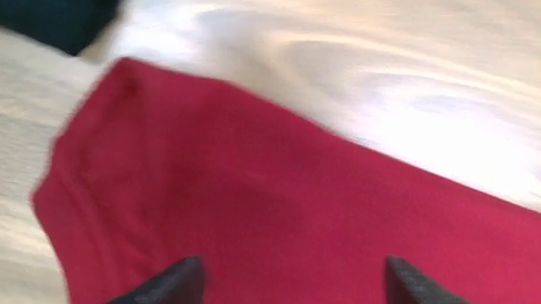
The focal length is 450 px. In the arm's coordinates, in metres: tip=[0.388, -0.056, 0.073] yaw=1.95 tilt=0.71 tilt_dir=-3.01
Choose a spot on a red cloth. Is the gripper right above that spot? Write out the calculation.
Red cloth: at (175, 166)
Going straight down, the gripper lands at: (275, 231)
Offset right in the image ≈ -0.040 m
Offset up in the image ≈ 0.030 m
Image right, in the arm's axes = (cos(yaw), sin(yaw)) = (cos(1.95), sin(1.95)) = (-0.370, 0.929)
Image up, in the arm's axes = (-sin(yaw), cos(yaw)) = (-0.929, -0.370)
Move = offset right × image right + offset up × image up = -0.040 × (-0.370, 0.929) + 0.030 × (-0.929, -0.370) = (-0.013, -0.048) m
Target = tip + move = (0.388, -0.056) + (-0.013, -0.048) = (0.375, -0.104) m
Length of the move = √((-0.013)² + (-0.048)²) = 0.050 m
Lined up (within 0.02 m)? 0.050 ≥ 0.02, so no
